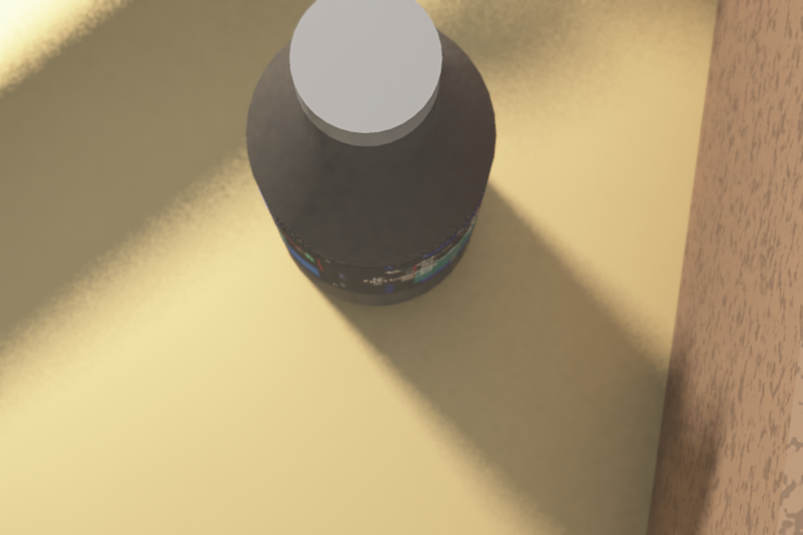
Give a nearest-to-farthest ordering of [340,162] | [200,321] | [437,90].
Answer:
[437,90] → [340,162] → [200,321]

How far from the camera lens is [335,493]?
651mm

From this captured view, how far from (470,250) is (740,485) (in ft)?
0.621

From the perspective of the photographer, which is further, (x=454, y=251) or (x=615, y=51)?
(x=615, y=51)

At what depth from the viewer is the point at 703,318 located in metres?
0.590

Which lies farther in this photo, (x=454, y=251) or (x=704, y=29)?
(x=704, y=29)

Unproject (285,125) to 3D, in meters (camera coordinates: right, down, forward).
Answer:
(-0.026, -0.032, 0.491)

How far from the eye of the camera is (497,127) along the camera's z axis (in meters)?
0.662

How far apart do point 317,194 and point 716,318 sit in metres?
0.125

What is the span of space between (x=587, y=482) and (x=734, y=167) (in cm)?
12.5

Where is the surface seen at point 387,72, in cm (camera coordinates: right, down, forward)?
(-0.3, -3.8, 42.9)

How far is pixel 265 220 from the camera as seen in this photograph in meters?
0.659

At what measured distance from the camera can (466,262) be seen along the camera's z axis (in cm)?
65.8

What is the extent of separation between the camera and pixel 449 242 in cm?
54.6

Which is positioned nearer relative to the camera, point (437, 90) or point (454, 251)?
point (437, 90)

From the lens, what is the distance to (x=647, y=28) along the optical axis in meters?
0.665

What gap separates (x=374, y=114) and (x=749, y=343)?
12.2cm

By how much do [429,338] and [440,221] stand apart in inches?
5.76

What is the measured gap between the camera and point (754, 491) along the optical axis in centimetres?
46.4

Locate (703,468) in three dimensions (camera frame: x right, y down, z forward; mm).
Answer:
(76, 50, 547)

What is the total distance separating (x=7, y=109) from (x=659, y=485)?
22.6 centimetres

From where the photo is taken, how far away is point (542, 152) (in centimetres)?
66.1

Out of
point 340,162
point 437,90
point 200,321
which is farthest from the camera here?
point 200,321
